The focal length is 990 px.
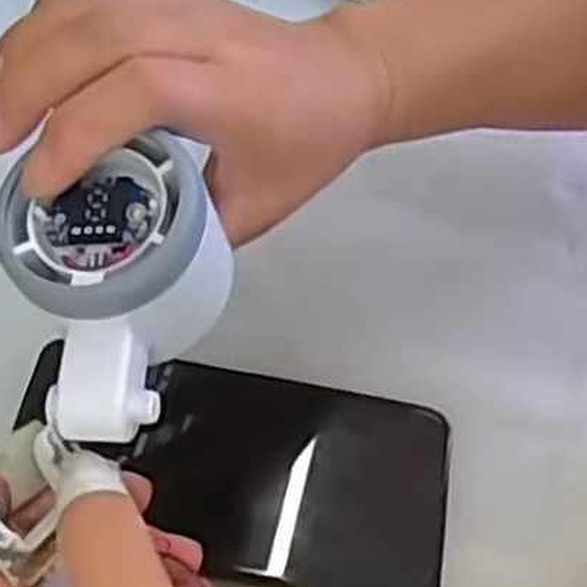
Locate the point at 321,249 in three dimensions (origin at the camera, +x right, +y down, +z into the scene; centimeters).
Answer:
(1.2, -2.0, 43.8)

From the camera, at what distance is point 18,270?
0.26 metres

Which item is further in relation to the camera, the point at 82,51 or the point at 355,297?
the point at 355,297

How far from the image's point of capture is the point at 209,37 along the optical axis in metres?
0.28

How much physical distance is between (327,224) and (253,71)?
16.6 cm

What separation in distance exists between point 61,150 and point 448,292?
221 millimetres

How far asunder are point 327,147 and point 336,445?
4.94 inches

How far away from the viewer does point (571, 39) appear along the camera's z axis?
0.37 m

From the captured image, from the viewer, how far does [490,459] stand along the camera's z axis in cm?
40.2

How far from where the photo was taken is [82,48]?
0.849 feet

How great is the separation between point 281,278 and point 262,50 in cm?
15.2

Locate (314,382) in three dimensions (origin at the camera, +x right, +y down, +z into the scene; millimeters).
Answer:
(7, 35, 409)

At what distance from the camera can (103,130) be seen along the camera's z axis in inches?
10.08

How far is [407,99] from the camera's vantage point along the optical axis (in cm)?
33.9

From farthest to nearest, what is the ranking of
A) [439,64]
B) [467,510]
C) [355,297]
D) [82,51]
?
1. [355,297]
2. [467,510]
3. [439,64]
4. [82,51]

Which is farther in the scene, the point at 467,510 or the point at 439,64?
the point at 467,510

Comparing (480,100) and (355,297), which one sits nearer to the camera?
(480,100)

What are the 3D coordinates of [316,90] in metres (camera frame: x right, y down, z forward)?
(0.007, -0.063, 0.307)

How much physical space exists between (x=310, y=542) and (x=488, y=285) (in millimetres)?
138

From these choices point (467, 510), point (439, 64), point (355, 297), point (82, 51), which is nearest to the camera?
point (82, 51)

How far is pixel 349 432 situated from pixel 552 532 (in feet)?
0.26

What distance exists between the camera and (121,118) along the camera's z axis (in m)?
0.26

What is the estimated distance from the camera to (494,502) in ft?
1.29
